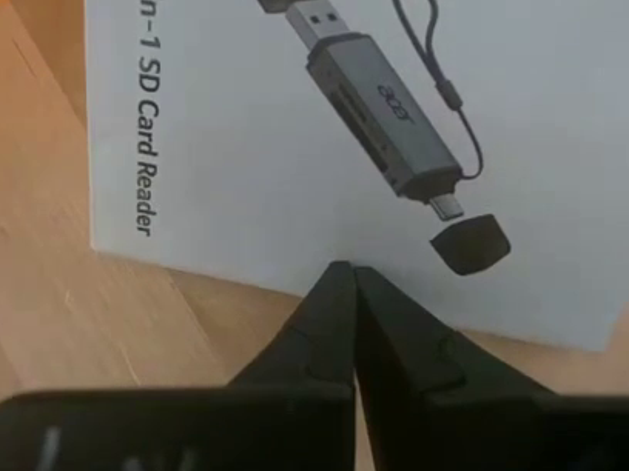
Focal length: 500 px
<question>I need the actual distance from the spot at (583, 128) to the spot at (575, 63), not the on-screen one. Use a full sentence.</question>
<answer>Going straight from the spot at (583, 128) to the spot at (575, 63) covers 1.2 centimetres.</answer>
<question>Now find how far the spot at (181, 214) is from the spot at (606, 382). Use a full sentence.</question>
<answer>The straight-line distance between the spot at (606, 382) and the spot at (181, 214) is 10.1 centimetres.</answer>
<question>camera to the spot at (606, 382) distance pls
Use a full sentence.</question>
<answer>From the lens, the spot at (606, 382) is about 11.2 centimetres away.</answer>
<question>What's the distance from my viewpoint to the spot at (174, 359)? Use a full sentence.</question>
<answer>The depth of the spot at (174, 359) is 11.4 centimetres.</answer>
<question>Say the depth of the spot at (420, 444). Use a full sentence.</question>
<answer>Relative to the camera, the spot at (420, 444) sits at a depth of 6.4 centimetres.</answer>
